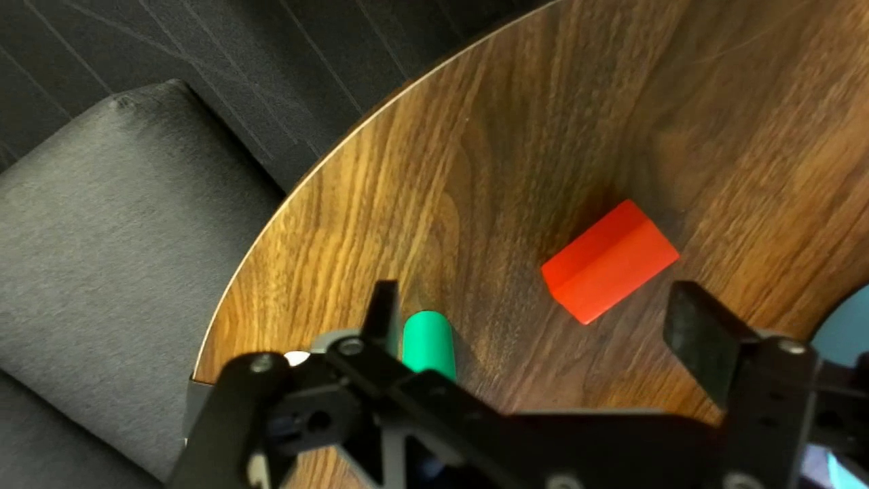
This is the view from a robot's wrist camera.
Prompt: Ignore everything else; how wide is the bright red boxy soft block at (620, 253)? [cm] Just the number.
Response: 3.8

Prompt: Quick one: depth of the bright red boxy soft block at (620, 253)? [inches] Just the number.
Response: 9.5

